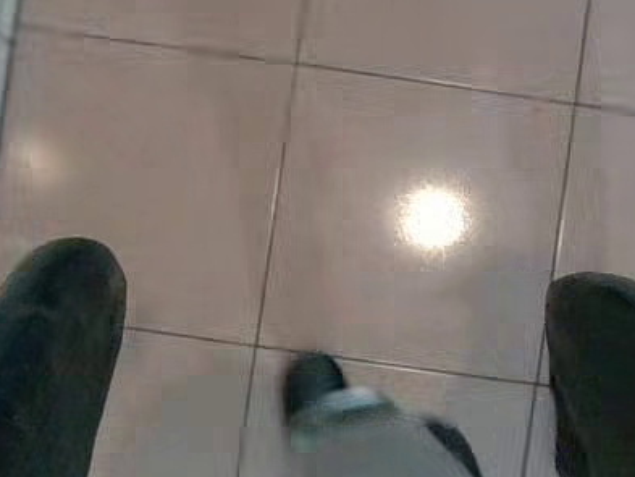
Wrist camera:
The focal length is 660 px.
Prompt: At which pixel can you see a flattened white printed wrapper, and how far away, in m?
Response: I can't find the flattened white printed wrapper in this picture.

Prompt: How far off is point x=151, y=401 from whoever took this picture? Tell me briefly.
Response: It's 0.651 meters away.

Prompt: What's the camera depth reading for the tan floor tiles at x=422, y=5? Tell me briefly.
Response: Maybe 0.655 meters.

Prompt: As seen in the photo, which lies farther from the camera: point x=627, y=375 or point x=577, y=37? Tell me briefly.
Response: Point x=577, y=37 is further away.

